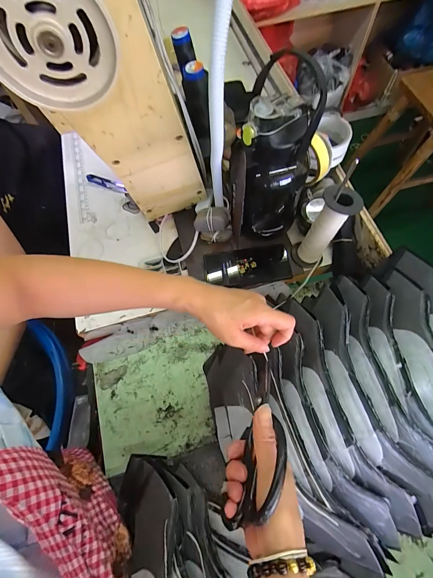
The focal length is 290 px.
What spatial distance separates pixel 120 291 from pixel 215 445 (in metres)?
0.286

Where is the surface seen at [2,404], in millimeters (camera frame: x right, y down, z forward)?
(-180, 97, 239)

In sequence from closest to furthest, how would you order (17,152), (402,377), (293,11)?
(402,377) → (17,152) → (293,11)

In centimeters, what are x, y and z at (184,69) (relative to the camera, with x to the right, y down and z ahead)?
(-4.8, -32.4, 42.3)

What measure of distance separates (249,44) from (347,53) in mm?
1065

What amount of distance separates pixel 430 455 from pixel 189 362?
0.346 meters

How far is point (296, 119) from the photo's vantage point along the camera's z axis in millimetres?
377

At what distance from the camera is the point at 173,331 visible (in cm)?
52.9

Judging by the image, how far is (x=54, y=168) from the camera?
2.321ft

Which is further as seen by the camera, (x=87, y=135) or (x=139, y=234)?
(x=139, y=234)

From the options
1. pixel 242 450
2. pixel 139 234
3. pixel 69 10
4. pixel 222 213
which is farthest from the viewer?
pixel 139 234

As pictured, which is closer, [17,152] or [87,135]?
[87,135]

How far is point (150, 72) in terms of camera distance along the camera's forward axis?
317 mm

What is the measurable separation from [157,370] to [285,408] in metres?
0.240

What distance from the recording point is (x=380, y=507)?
32.4cm

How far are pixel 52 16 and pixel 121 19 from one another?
0.221 feet

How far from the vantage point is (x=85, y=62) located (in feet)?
0.885

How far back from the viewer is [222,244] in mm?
555

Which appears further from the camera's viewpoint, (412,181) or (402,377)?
(412,181)

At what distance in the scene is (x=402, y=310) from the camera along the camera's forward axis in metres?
0.404

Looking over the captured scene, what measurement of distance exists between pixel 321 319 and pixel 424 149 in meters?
1.205

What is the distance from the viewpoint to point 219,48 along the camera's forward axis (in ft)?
0.888

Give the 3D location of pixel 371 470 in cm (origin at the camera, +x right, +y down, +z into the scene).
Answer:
(17.7, 20.8, 32.6)
